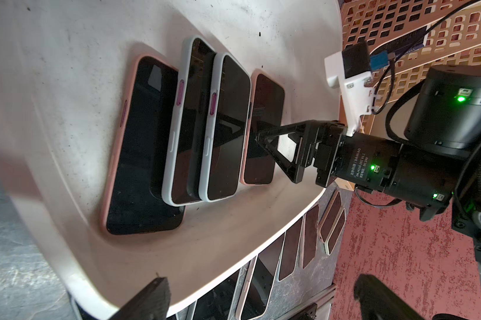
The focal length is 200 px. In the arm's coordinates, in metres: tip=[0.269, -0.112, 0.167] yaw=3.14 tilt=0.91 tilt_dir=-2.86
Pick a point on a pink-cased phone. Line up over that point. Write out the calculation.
Pink-cased phone: pixel (130, 82)
Spot straight below the gripper: (144, 206)
Gap right in the image ~ 0.005 m (measured parallel to the ground, though from here the point appears left of the landing spot)
Gap up in the image ~ 0.102 m
Image right, in the arm's axes = (cos(yaw), sin(yaw)) = (cos(3.14), sin(3.14)) = (-1.000, 0.002)
Image up, in the arm's axes = (-sin(yaw), cos(yaw)) = (-0.002, -1.000)
Move = gap right * image right + gap up * image up = 0.005 * (-1.000, 0.002) + 0.102 * (-0.002, -1.000) = (-0.005, -0.102) m
New position = tip + move = (0.269, -0.112) + (-0.005, -0.102) = (0.264, -0.214) m
Distance to move = sqrt((-0.005)**2 + (-0.102)**2) = 0.102 m
Lined up before moving (within 0.02 m)? 0.102 >= 0.02, so no
